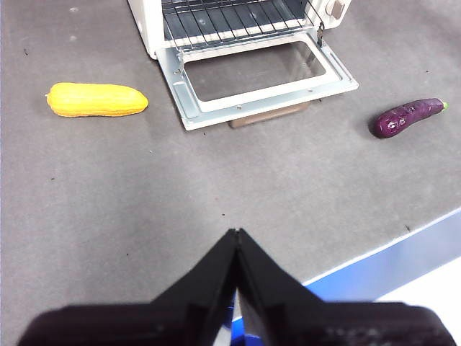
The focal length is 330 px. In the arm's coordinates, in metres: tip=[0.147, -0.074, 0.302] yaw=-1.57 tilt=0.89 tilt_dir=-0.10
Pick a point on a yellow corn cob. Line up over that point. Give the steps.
Yellow corn cob: at (69, 99)
Going straight down, the gripper lands at: (206, 328)
Offset right in the image ≈ -0.205 m
Offset up in the image ≈ 0.284 m
Image right, in the arm's axes = (cos(yaw), sin(yaw)) = (cos(-1.57), sin(-1.57)) = (0.001, -1.000)
Image up, in the arm's axes = (-sin(yaw), cos(yaw)) = (1.000, 0.001)
Move = offset right × image right + offset up × image up = -0.205 × (0.001, -1.000) + 0.284 × (1.000, 0.001) = (0.284, 0.205) m
New position = tip + move = (0.147, -0.074) + (0.284, 0.205) = (0.431, 0.131) m
Length of the move = √(0.284² + 0.205²) = 0.350 m
Lined up already (within 0.02 m)? 0.350 ≥ 0.02, so no
